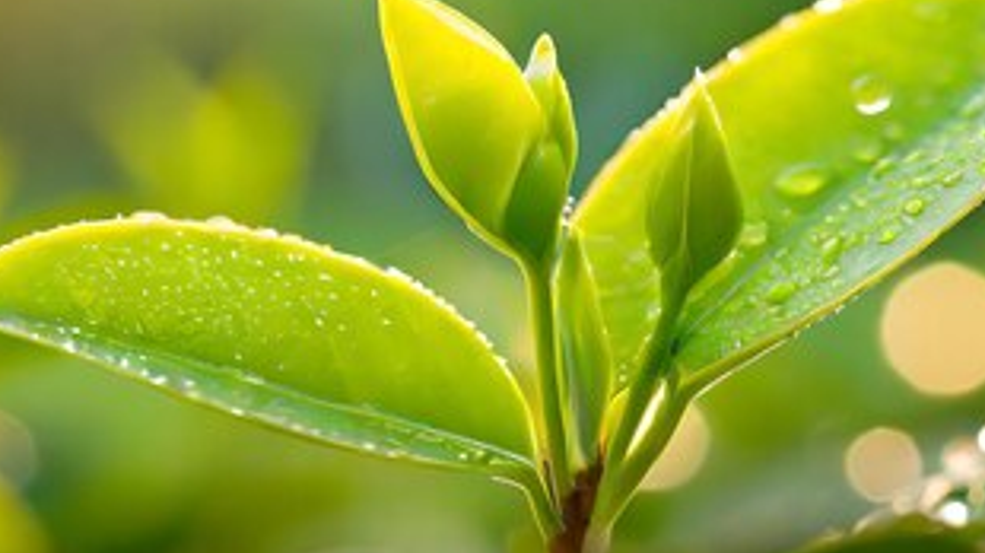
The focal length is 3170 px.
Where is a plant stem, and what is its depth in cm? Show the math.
Pixel: (548, 376)
Edge pixels: (538, 262), (563, 522)
Size in the image = sqrt((563 - 538)^2 + (522 - 262)^2) = 261 px
Real size ≈ 1.6 cm
Depth = focal length * real size / size in the image = 3170 * 1.6 / 261 = 19.4 cm
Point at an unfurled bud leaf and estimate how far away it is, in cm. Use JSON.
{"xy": [478, 119], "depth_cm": 19.5}
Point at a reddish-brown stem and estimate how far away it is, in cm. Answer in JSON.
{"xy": [573, 548], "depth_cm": 19.9}
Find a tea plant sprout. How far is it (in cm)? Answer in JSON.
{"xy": [611, 259], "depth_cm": 21.0}
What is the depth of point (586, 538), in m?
0.20
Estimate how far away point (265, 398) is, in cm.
19.2
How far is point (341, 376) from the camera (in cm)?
19.6
